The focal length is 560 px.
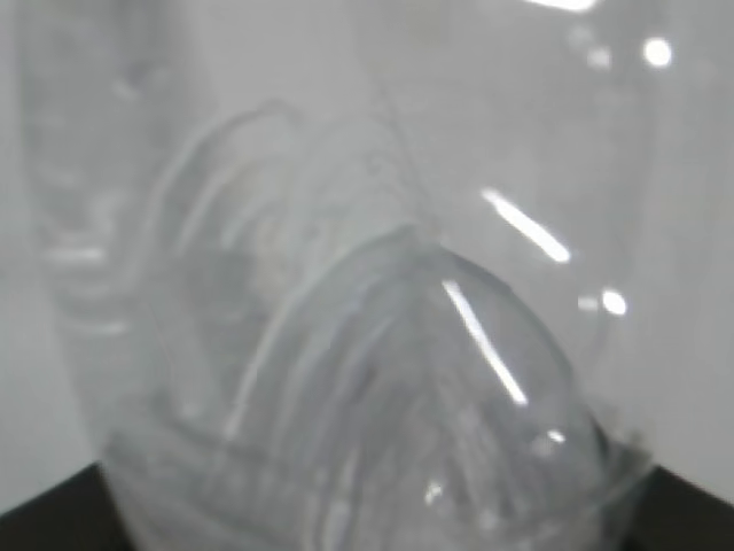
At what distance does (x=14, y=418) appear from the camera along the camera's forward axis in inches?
10.65

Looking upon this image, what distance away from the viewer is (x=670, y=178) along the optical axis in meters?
0.367

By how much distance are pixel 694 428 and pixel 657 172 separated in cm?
16.0

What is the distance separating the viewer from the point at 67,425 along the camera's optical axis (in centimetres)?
29.6

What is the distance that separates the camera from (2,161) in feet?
0.927

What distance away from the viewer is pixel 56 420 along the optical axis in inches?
11.45

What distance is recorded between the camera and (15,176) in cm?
28.7

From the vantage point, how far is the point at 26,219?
29.0cm

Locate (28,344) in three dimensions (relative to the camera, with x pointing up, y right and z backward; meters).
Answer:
(-0.044, -0.168, -0.279)

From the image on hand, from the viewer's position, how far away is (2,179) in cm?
28.1

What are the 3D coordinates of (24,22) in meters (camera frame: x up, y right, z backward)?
(0.122, -0.181, -0.297)

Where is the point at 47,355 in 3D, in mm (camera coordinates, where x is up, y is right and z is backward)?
(-51, -163, -288)

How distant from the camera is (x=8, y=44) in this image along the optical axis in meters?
0.291
